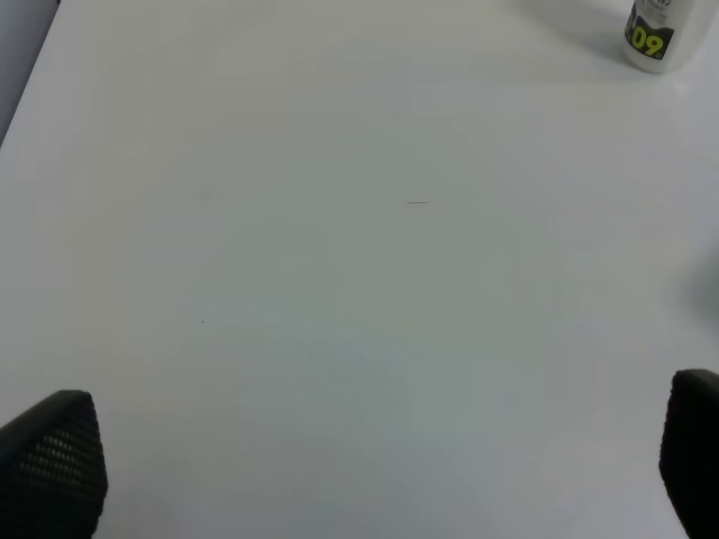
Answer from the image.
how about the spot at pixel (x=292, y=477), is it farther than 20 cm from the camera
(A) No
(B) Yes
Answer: B
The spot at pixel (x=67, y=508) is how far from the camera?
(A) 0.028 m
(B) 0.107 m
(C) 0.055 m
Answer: B
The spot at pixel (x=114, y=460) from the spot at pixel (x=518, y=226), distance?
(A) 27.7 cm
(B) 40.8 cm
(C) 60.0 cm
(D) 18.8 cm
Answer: A
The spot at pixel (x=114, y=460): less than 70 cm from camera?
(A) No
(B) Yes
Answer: B
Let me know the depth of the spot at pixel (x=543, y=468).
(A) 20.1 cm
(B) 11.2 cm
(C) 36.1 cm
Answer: C
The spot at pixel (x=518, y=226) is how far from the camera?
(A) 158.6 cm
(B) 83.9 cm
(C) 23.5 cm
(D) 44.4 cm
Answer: D
